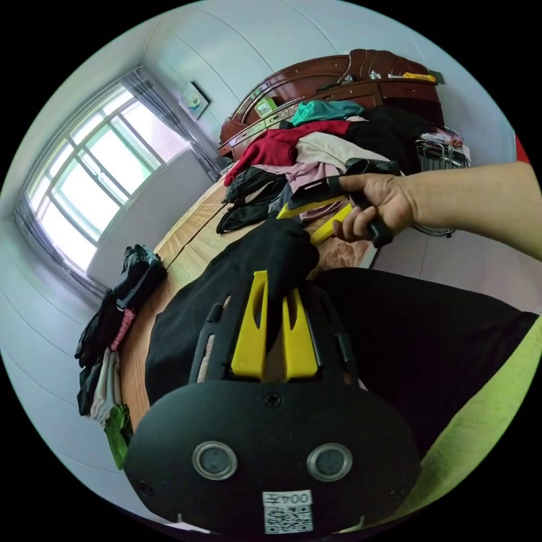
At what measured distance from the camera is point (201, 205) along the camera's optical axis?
1518mm

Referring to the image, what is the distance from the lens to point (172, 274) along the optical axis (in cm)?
86.1

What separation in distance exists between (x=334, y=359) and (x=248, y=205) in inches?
32.76

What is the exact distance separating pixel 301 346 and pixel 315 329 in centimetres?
1.2

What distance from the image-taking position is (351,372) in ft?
0.193

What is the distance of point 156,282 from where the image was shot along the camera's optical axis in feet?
2.901

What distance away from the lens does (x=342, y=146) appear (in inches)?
19.24

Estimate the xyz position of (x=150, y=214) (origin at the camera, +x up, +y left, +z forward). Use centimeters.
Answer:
(106.9, 214.8, 217.0)

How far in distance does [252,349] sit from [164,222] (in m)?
3.175

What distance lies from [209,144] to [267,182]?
2.760 meters

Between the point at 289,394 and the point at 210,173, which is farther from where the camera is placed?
the point at 210,173

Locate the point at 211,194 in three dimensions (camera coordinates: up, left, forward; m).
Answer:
(0.943, 0.717, 1.624)

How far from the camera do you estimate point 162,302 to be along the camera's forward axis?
73.4 centimetres

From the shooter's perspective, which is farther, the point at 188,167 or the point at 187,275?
the point at 188,167

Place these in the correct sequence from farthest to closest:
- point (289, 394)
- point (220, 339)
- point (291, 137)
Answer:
point (291, 137), point (220, 339), point (289, 394)

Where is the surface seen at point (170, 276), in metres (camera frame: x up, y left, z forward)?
(-0.005, 0.636, 0.863)

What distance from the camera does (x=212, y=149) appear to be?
2328mm

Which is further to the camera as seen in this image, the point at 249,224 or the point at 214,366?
the point at 249,224

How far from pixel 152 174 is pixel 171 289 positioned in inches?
105.23

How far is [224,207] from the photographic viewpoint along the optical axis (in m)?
1.037

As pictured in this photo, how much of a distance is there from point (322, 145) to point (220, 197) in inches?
40.01

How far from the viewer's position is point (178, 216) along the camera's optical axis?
8.181 feet

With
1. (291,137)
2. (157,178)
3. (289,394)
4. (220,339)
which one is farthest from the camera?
(157,178)
